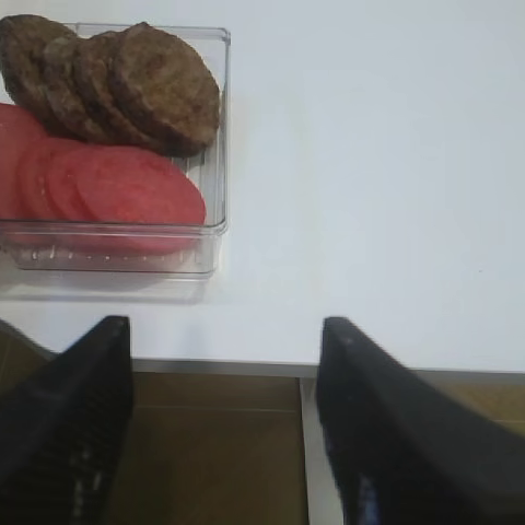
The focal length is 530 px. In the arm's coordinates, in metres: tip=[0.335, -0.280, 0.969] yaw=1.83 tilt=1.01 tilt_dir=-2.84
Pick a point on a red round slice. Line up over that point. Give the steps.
Red round slice: at (131, 185)
Going straight down, the gripper lands at: (244, 518)
Gap right in the picture: about -0.064 m
Gap up in the picture: about 0.173 m
Picture right, in the arm's axes = (cos(yaw), sin(yaw)) = (cos(1.83), sin(1.83)) = (-0.256, 0.967)
Picture up, in the arm's axes = (-sin(yaw), cos(yaw)) = (-0.967, -0.256)
Move = gap right * picture right + gap up * picture up = -0.064 * (-0.256, 0.967) + 0.173 * (-0.967, -0.256) = (-0.151, -0.106) m
Goal = tip + move = (0.335, -0.280) + (-0.151, -0.106) = (0.184, -0.386) m
Length of the move = sqrt((-0.151)^2 + (-0.106)^2) = 0.184 m
Lined up before the move (within 0.02 m)? 0.184 >= 0.02, so no
